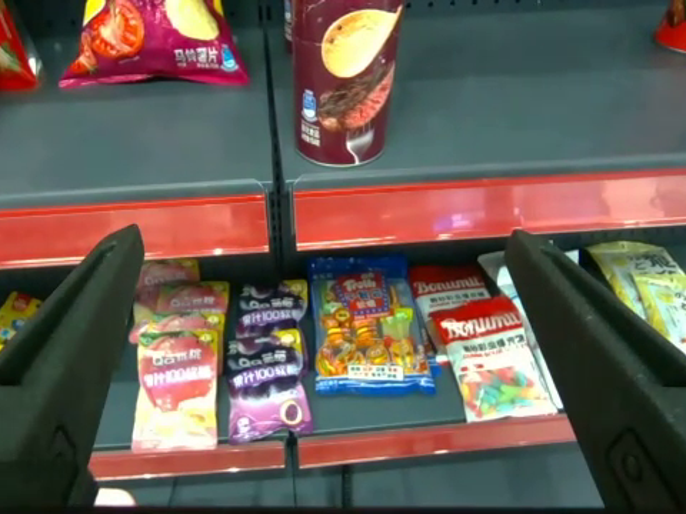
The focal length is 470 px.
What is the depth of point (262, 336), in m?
0.696
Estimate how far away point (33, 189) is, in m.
0.317
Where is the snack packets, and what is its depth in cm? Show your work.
Pixel: (363, 330)
Edge pixels: (317, 329), (418, 323)
Span in the image = √((418 − 317)² + (329 − 323)²) = 101 px
True span ≈ 15.0 cm
Depth = focal length × true span ÷ span in the image = 470 × 15.0 ÷ 101 = 69.8 cm
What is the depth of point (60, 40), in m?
0.484
